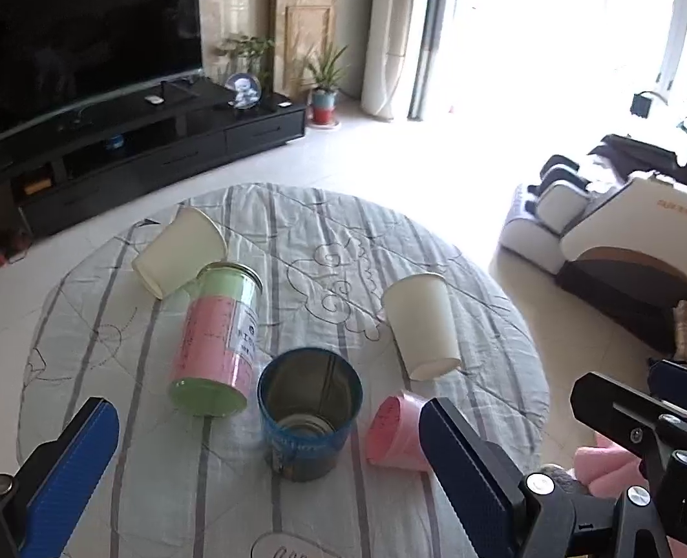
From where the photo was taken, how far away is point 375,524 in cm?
27.7

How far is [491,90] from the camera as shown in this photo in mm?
2956

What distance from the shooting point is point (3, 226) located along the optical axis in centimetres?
136.5

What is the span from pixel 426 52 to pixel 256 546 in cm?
294.3

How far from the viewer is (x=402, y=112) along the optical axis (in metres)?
2.722

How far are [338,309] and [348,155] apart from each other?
1897 mm

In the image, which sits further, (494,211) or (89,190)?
(494,211)

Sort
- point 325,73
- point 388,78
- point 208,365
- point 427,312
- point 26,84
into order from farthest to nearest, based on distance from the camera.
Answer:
1. point 388,78
2. point 325,73
3. point 26,84
4. point 427,312
5. point 208,365

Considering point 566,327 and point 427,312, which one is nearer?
point 427,312

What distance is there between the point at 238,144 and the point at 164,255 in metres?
1.695

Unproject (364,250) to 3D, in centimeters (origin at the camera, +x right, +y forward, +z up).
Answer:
(2.8, 51.0, 3.7)

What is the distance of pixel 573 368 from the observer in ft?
4.507

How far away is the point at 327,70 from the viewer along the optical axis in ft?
7.575

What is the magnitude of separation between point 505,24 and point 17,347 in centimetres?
368.8

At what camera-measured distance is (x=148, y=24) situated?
4.420ft

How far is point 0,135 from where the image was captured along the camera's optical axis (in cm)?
111.2

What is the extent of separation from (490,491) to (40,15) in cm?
180.8

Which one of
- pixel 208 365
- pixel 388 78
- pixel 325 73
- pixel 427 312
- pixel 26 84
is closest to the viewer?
pixel 208 365

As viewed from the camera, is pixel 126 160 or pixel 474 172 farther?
pixel 474 172

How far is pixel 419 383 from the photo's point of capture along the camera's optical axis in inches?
15.05

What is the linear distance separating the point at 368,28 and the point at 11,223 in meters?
2.606

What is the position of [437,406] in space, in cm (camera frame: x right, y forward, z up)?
(2.8, 11.0, -3.6)

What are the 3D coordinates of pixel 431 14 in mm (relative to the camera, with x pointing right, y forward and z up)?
(697, 2271, 1800)
